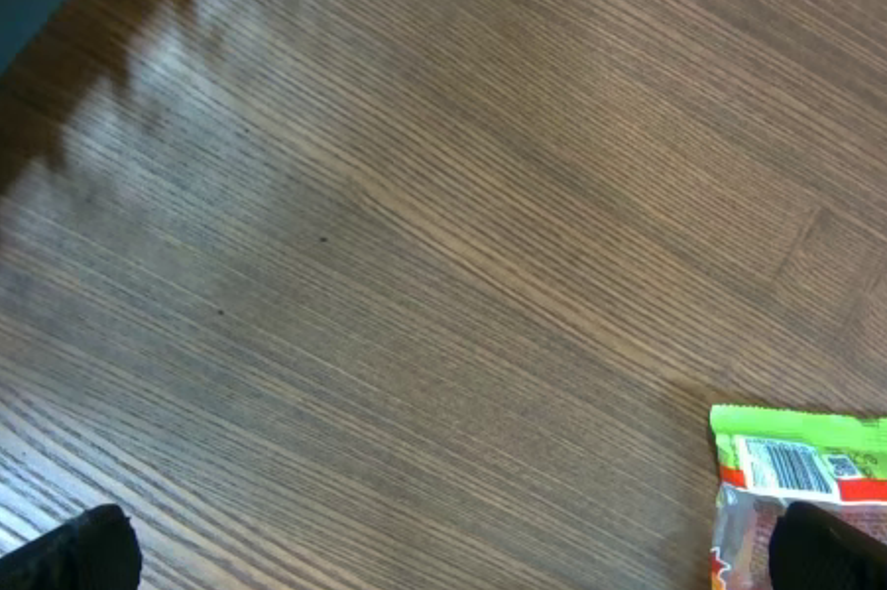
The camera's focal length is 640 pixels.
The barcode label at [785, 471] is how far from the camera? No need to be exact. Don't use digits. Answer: ten inches
